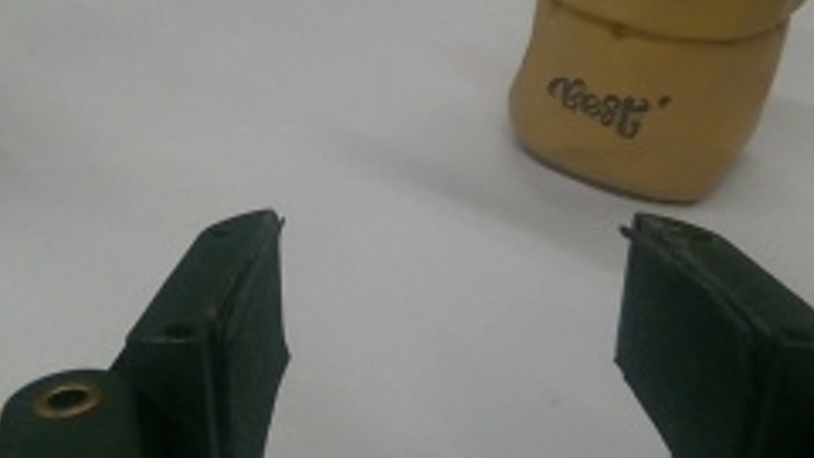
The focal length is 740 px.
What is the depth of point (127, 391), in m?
0.070
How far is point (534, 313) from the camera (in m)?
0.209
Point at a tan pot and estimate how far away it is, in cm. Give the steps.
Position in the image: (663, 18)
Edges: (536, 6), (775, 70)
Size in pixels = sqrt((775 - 536)^2 + (70 - 6)^2) = 247 px
Real size: about 7.3 cm
Depth = focal length * real size / size in pixels = 740 * 7.3 / 247 = 21.9 cm
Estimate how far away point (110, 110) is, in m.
0.302
